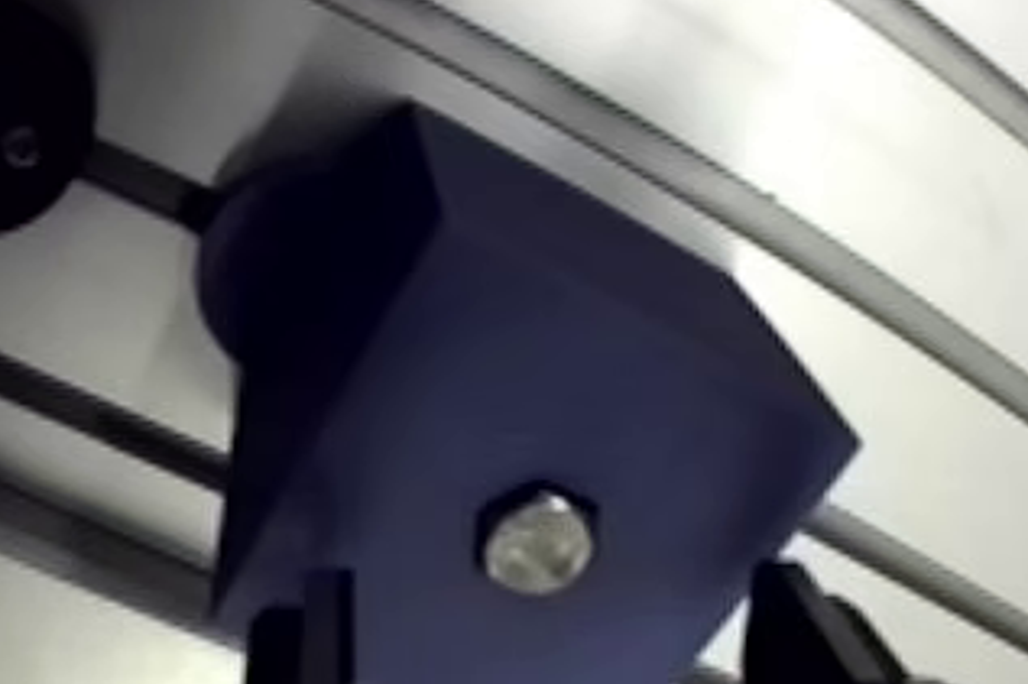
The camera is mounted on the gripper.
Hey, how wide's the small bright metal bolt @ x=536, y=526? Report lengths in inches. Answer in JSON.
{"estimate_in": 0.7}
